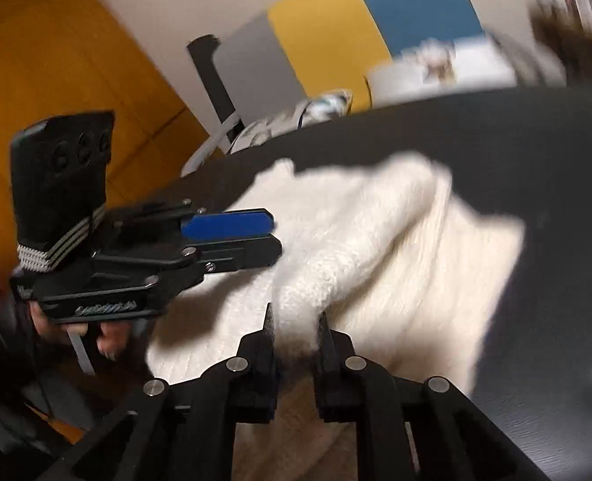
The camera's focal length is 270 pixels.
Of the spot at (97, 317) and the spot at (250, 224), the lower depth value goes to the spot at (97, 317).
The scene depth at the spot at (243, 123) is 1217 millimetres.
The spot at (183, 91) and the spot at (200, 20) differ in depth, and the closer of them is the spot at (200, 20).
In camera coordinates, the spot at (169, 284) has a depth of 111 millimetres.
The actual distance between the spot at (183, 91) and the spot at (200, 20) is close to 538 millimetres.
Between the spot at (250, 224) and the spot at (169, 284), the distance is 72 millimetres.
The estimated depth of the spot at (368, 371) from the camera is 76 millimetres.
